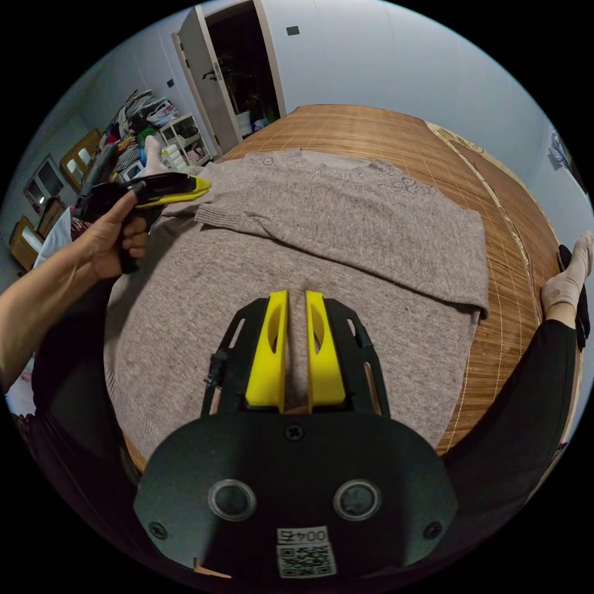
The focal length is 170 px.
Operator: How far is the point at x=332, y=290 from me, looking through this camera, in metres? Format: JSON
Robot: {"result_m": 0.164}
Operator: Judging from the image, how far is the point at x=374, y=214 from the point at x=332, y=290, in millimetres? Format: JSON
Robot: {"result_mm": 125}
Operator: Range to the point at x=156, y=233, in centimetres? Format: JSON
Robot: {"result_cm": 25.0}
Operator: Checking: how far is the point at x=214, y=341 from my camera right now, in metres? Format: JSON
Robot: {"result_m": 0.160}
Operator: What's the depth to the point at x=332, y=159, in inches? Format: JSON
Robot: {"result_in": 10.6}
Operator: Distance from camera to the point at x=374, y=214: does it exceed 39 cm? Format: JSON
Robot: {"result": false}
